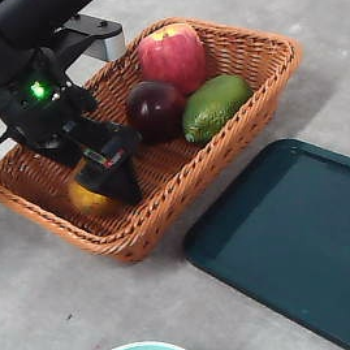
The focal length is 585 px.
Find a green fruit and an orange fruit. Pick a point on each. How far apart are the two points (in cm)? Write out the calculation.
Green fruit: pixel (215, 107), depth ≈ 54.2 cm
Orange fruit: pixel (89, 200), depth ≈ 53.9 cm
Offset across the image ≈ 14.5 cm
Depth offset = 54.2 - 53.9 = 0.3 cm
Straight-line distance = √(offset across the image² + depth offset²) = √(14.5² + 0.3²) = 14.5 cm
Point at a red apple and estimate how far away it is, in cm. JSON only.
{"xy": [172, 55], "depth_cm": 59.1}
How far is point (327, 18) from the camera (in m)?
0.684
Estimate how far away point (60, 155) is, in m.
0.506
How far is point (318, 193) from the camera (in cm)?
51.2
